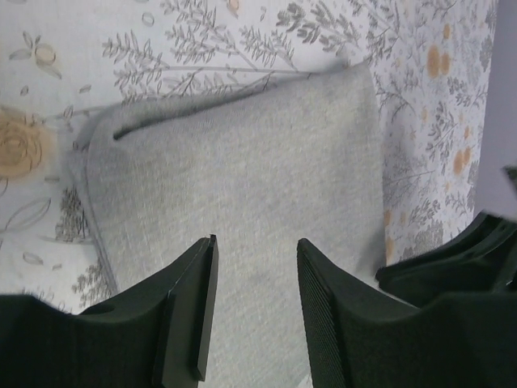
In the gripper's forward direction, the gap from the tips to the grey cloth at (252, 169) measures 3.2 inches.
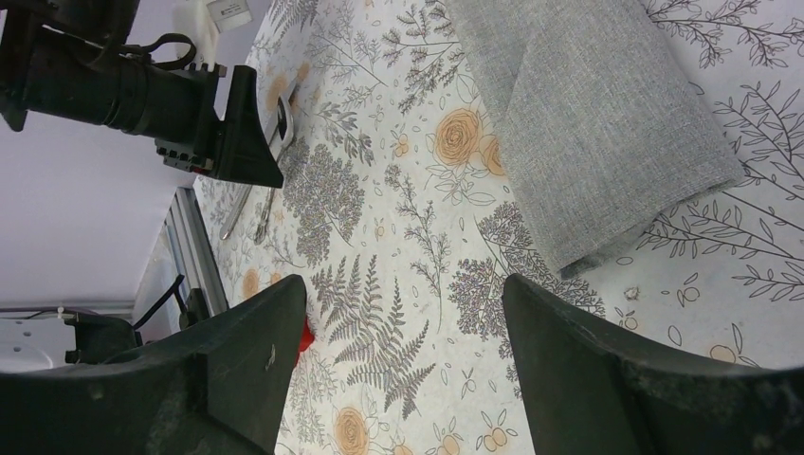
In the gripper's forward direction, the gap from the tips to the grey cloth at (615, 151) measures 2.5 inches.
